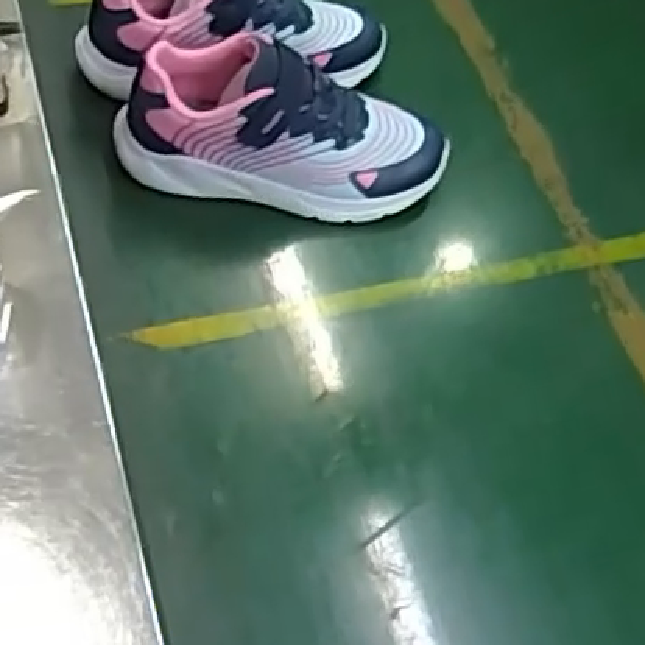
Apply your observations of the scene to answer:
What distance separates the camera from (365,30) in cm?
75.8

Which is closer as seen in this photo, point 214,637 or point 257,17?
point 214,637

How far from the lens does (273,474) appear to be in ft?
1.928

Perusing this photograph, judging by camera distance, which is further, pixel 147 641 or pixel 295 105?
pixel 295 105

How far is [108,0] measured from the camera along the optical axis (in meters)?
0.667

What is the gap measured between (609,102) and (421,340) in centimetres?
45.4

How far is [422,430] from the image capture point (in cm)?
62.4

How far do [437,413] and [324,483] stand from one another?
0.096 m

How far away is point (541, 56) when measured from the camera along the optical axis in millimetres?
972

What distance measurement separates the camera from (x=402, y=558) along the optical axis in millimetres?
572

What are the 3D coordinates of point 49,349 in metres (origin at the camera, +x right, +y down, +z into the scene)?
(-0.172, 0.017, 0.583)

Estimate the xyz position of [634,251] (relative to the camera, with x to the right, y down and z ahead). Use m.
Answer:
(0.240, -0.054, 0.739)

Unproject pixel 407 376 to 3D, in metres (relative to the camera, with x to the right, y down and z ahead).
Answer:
(0.058, 0.037, 0.646)

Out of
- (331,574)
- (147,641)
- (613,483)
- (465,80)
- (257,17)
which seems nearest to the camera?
(147,641)

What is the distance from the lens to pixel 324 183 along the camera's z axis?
2.233 feet

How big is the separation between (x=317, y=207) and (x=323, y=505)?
228 millimetres

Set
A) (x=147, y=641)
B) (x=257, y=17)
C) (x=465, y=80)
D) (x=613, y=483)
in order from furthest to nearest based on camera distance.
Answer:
(x=465, y=80) → (x=257, y=17) → (x=613, y=483) → (x=147, y=641)

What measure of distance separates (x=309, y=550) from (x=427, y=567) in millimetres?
73

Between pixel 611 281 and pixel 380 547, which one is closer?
pixel 380 547

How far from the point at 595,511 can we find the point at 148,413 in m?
0.295

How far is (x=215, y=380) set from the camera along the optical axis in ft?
2.036

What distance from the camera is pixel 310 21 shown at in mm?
739

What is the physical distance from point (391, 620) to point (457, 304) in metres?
0.231
